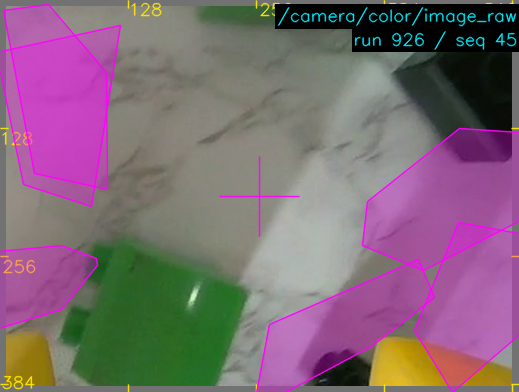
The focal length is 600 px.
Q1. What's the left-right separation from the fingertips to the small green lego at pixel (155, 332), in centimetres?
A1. 1.2 cm left.

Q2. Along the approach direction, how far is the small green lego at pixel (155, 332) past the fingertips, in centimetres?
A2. About 2.6 cm.

